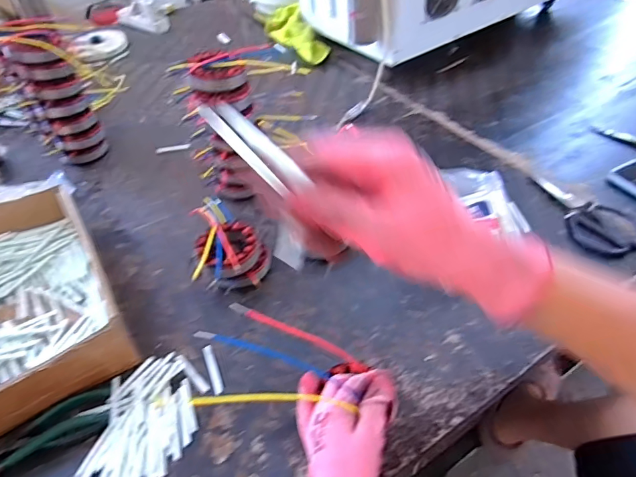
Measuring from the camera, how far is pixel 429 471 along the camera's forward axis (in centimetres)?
77.3

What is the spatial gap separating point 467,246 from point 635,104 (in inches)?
35.21

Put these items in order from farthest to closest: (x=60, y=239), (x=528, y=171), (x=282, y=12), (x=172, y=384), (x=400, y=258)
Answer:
(x=282, y=12) > (x=528, y=171) > (x=60, y=239) > (x=172, y=384) > (x=400, y=258)

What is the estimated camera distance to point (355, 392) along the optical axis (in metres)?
0.403

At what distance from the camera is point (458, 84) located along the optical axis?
0.968 meters

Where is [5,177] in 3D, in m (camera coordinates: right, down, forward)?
(-0.619, -0.120, 0.830)

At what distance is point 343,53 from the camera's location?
3.624ft

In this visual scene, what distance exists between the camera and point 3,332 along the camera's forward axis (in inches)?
21.49

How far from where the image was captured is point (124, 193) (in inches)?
30.15

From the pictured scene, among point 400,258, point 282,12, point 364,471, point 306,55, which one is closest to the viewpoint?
point 400,258

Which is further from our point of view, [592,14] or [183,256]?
[592,14]

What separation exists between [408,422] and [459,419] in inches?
2.17

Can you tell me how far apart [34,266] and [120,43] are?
2.788ft

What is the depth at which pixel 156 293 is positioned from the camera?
597 millimetres

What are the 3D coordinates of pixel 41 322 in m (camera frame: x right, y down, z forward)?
(-0.369, 0.112, 0.560)

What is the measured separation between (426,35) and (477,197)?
0.465 metres

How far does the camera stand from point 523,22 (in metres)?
1.255

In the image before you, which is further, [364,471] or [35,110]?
[35,110]

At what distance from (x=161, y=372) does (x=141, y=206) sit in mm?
341

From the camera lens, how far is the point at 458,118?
2.824ft

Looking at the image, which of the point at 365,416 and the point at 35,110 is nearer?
the point at 365,416

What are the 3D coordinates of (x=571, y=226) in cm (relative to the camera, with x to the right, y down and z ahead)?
(38.1, -1.8, 64.1)

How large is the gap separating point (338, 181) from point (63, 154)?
78.7 centimetres
